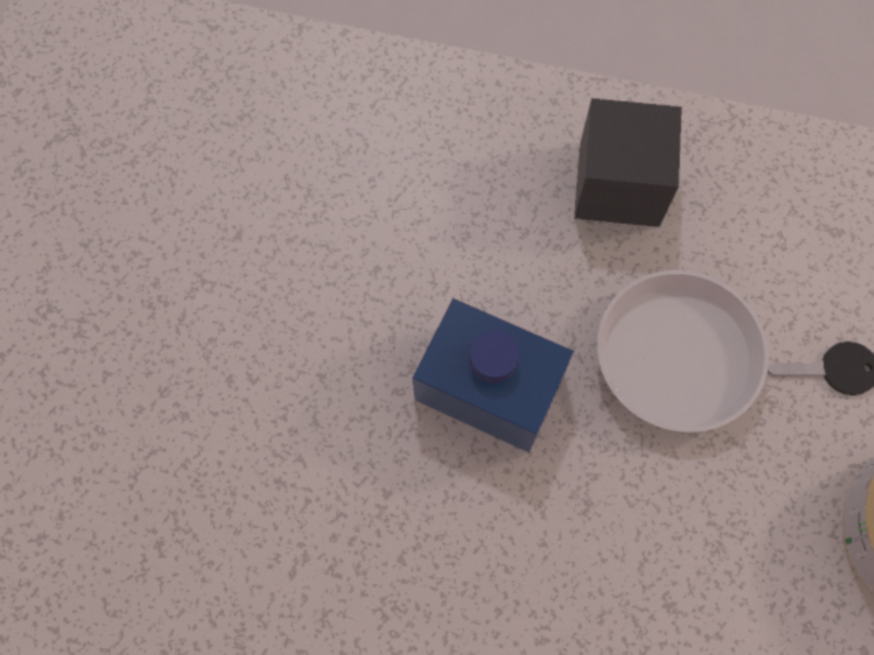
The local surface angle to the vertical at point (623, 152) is 90 deg.
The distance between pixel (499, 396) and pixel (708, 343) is 5 inches.
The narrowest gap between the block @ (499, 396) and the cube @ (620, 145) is 3 inches.
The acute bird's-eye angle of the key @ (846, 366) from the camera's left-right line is 18 deg.
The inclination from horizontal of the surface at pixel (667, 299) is 0 deg.
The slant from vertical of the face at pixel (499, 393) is 90 deg.
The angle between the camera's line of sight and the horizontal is 70 deg.
